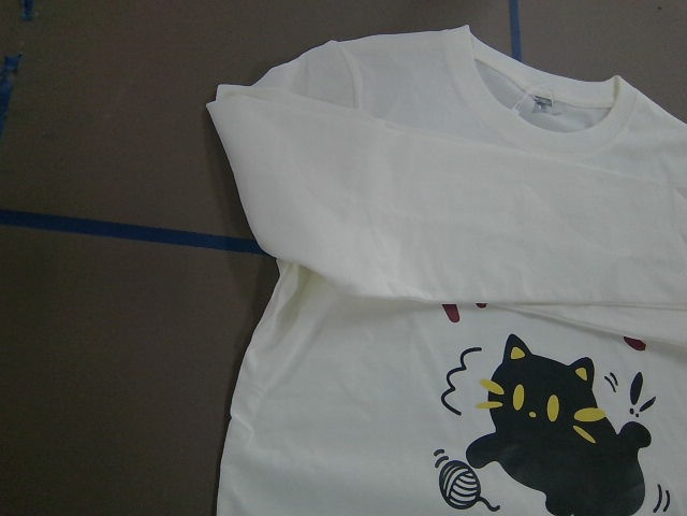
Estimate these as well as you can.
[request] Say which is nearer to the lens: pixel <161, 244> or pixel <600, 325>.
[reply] pixel <161, 244>
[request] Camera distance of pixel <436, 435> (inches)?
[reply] 14.0
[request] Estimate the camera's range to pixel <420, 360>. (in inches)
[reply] 14.4
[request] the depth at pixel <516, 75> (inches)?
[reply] 18.0
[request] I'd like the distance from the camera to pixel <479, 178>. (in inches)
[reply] 16.5
